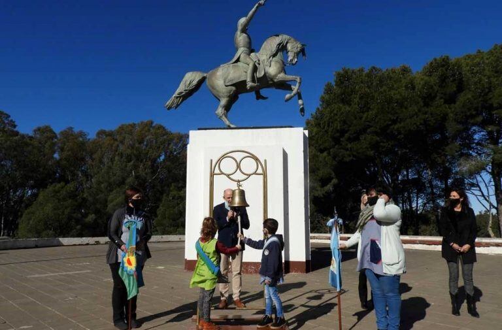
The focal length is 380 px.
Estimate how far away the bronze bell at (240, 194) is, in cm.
474.6
